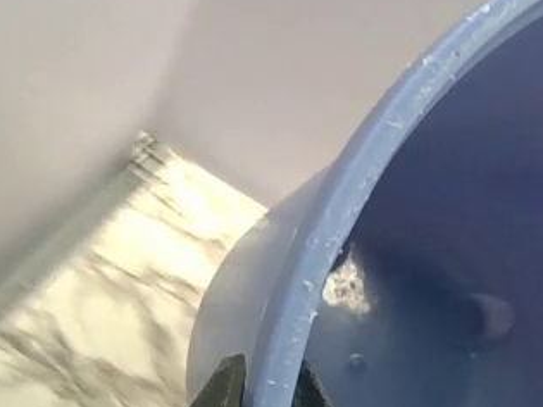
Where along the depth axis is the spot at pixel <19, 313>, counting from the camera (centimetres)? 65.8 centimetres
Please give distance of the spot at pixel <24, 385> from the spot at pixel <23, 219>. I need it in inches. 6.6 inches
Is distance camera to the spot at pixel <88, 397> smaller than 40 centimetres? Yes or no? no
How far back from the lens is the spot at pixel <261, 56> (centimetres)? 80.9 centimetres
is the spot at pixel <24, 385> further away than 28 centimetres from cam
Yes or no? yes
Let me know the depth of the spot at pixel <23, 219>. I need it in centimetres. 68.5 centimetres
